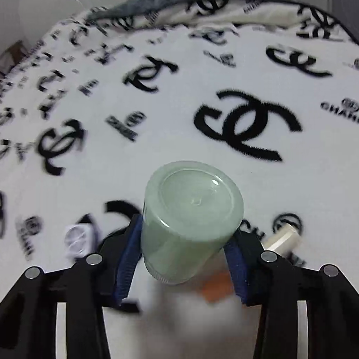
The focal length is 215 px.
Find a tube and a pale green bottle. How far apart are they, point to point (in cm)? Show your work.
Tube: at (282, 239), depth ≈ 14.3 cm
Pale green bottle: at (191, 220), depth ≈ 8.7 cm
Gap in the image plane ≈ 7.9 cm
Depth gap = 14.3 − 8.7 = 5.6 cm
Straight-line distance = √(gap in the image plane² + depth gap²) = √(7.9² + 5.6²) = 9.7 cm
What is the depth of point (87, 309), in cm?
4.9
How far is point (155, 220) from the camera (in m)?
0.086
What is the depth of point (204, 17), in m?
0.454
